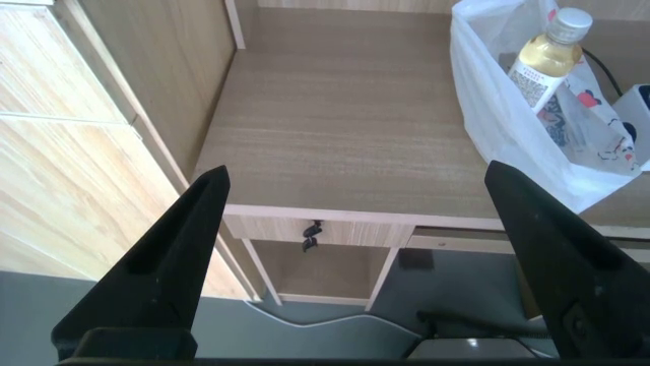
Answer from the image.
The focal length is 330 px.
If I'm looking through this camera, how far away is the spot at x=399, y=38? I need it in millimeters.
622

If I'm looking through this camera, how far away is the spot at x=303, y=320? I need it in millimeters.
1007

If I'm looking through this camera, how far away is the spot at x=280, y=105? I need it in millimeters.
518

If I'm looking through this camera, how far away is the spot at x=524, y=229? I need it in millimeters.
104

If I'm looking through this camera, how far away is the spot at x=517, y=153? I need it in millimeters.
392

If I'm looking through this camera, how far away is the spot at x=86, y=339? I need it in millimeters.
63

